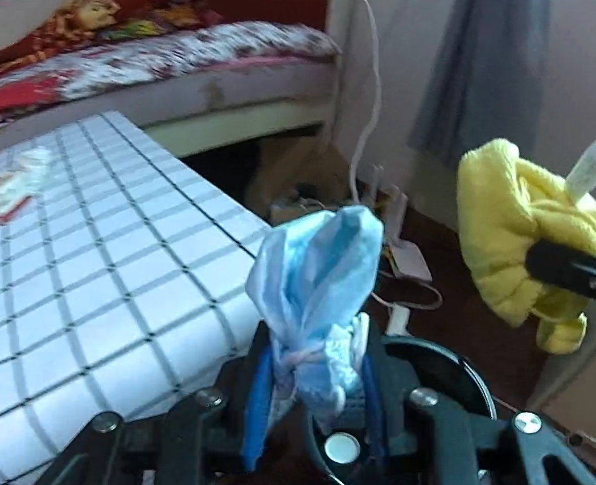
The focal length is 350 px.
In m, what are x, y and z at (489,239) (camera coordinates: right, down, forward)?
(0.092, -0.001, 0.150)

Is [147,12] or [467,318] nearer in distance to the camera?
[467,318]

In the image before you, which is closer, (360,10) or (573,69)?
(573,69)

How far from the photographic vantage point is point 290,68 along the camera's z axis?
87.0 centimetres

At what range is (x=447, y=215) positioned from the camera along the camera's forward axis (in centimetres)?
95.6

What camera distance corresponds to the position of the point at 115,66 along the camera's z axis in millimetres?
585

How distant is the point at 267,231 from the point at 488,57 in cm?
61.2

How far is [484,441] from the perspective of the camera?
6.3cm

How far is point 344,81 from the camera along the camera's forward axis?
102.8cm

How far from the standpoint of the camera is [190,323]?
0.660 ft

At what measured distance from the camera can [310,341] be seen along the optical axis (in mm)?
99

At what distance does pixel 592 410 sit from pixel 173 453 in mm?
696

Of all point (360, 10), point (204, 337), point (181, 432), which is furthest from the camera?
point (360, 10)

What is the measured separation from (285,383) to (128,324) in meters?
0.134

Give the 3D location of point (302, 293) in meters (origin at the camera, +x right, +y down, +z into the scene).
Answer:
(0.001, 0.015, 0.104)

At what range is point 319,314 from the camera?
0.099 metres

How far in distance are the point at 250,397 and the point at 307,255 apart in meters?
0.046
